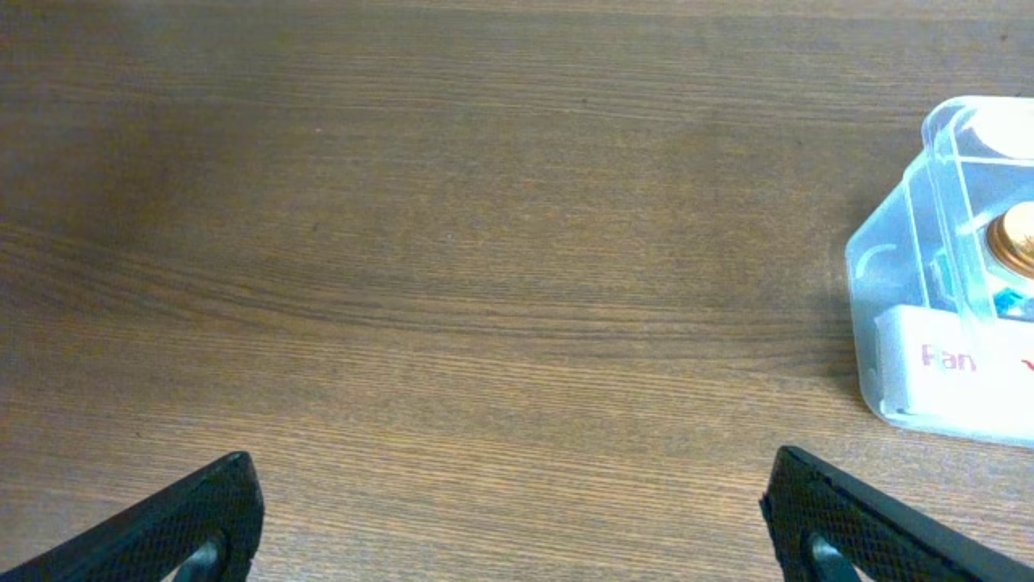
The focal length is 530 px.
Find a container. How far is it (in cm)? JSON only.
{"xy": [921, 261], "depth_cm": 24.9}
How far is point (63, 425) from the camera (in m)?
0.300
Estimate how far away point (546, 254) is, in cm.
32.5
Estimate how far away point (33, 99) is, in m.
0.418
